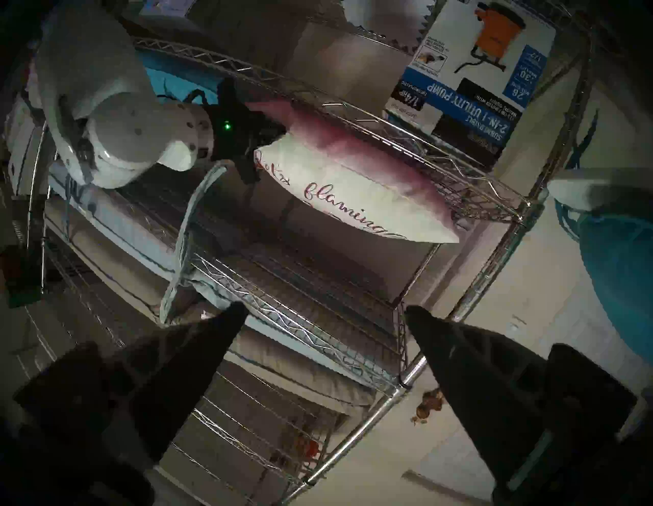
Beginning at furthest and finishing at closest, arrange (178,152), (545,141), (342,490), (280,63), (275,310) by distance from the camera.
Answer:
(342,490), (280,63), (545,141), (275,310), (178,152)

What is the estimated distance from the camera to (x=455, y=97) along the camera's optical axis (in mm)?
356

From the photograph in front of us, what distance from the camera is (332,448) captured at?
1.07m

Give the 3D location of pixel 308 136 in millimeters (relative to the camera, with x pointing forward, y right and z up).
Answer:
(360, -24, 170)

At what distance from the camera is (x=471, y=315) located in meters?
0.83

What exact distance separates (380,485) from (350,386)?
1080mm

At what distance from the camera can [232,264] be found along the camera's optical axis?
558mm

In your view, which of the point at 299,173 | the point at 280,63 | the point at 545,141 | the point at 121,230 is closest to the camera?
the point at 299,173

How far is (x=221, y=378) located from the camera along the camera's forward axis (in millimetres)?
752

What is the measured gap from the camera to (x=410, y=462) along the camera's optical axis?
1001 mm

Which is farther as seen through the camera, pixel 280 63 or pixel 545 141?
pixel 280 63

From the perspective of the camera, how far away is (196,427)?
0.72 meters

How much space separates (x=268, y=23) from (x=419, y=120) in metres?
0.69

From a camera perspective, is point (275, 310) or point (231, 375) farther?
point (231, 375)

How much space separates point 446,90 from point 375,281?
2.390 ft

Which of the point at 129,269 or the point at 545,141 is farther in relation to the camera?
the point at 545,141

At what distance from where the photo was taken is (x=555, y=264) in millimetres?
731

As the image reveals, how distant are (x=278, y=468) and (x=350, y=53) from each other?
1.28m

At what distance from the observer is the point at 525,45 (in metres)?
0.31

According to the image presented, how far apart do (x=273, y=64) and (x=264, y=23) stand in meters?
0.16

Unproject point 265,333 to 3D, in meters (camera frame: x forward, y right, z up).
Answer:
(0.534, -0.129, -0.182)

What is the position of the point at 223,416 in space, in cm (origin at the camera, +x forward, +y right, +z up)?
(61.6, -27.6, -45.2)

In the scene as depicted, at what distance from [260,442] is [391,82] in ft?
3.88
